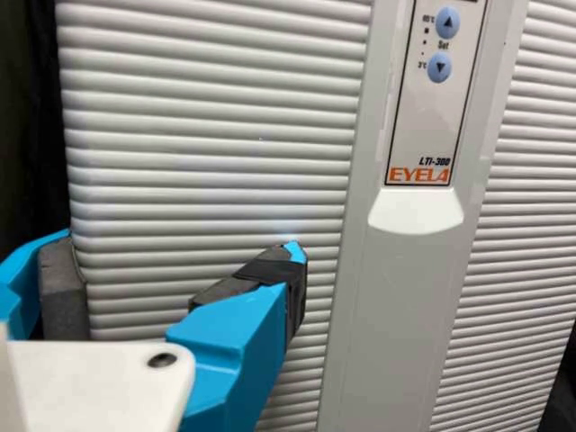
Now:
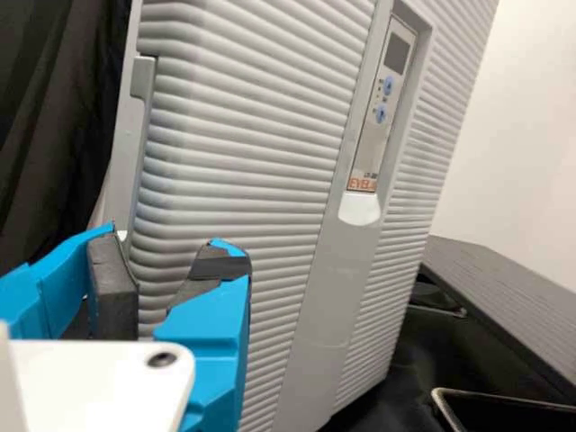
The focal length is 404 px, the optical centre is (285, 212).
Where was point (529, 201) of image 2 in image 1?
out of view
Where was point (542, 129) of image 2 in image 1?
out of view
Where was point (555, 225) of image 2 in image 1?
out of view
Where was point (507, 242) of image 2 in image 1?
out of view
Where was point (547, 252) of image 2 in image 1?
out of view
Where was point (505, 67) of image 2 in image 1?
out of view
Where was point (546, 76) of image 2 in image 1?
out of view
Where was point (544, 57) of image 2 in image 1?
out of view
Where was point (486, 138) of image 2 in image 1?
out of view
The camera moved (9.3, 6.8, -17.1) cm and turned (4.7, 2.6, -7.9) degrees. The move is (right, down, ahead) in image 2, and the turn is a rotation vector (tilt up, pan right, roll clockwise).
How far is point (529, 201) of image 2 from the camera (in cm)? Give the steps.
In image 1: out of view, so can't triangulate
Depth by eye ≈ 84.0 cm
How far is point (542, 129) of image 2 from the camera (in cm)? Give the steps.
In image 1: out of view, so can't triangulate
Depth by eye ≈ 81.5 cm
